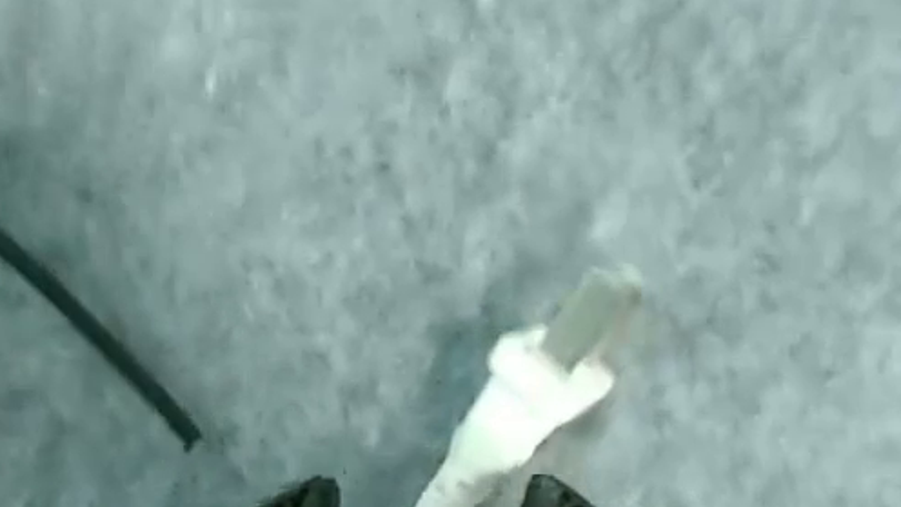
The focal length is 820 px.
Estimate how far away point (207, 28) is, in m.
0.13
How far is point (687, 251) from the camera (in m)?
0.12
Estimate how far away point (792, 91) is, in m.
0.11
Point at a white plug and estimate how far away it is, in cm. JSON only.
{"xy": [534, 393], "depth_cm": 12.4}
